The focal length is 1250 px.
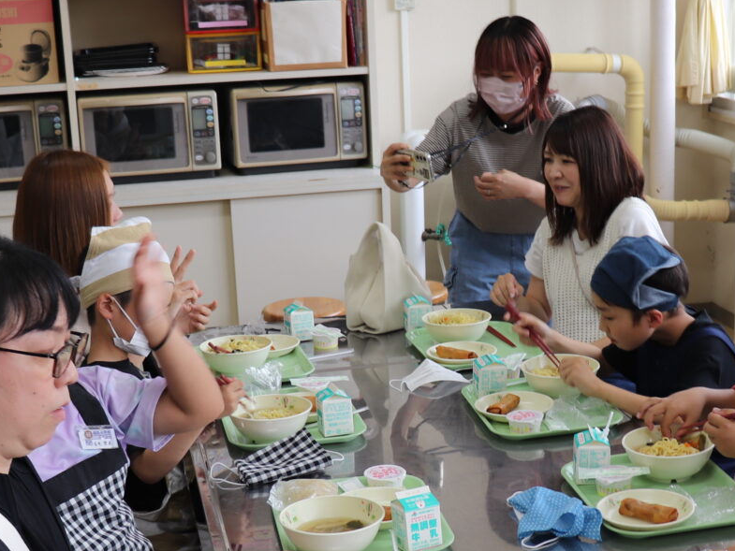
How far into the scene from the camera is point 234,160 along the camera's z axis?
505cm

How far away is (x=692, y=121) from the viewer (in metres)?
5.60

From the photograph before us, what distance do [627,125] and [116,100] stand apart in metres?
2.10

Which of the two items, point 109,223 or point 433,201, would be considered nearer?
point 109,223

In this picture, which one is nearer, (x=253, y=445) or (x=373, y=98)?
(x=253, y=445)

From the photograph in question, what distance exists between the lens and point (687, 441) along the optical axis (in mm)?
2139

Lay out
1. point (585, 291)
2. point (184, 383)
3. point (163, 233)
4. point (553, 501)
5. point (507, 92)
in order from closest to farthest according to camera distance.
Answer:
point (553, 501) → point (184, 383) → point (585, 291) → point (507, 92) → point (163, 233)

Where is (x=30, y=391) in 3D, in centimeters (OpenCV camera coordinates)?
(-38, 13, 147)

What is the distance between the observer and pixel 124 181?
4.86m

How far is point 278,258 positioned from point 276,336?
177cm

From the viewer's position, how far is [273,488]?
2160 mm

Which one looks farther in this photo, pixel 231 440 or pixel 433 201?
pixel 433 201

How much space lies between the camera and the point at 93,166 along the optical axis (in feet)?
8.12

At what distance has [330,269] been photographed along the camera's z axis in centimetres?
491

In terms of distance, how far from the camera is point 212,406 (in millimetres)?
2327

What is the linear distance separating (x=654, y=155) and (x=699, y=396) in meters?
3.13

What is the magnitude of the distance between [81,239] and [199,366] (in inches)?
13.9

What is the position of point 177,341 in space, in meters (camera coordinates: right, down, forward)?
(-0.34, 0.12, 2.29)

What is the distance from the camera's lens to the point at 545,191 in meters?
3.33

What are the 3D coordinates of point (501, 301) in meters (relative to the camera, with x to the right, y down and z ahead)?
(0.33, 0.07, 3.11)

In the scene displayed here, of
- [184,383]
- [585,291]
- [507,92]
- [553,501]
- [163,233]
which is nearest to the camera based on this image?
[553,501]

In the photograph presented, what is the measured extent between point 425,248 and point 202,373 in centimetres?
305

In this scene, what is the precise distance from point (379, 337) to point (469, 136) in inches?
34.1
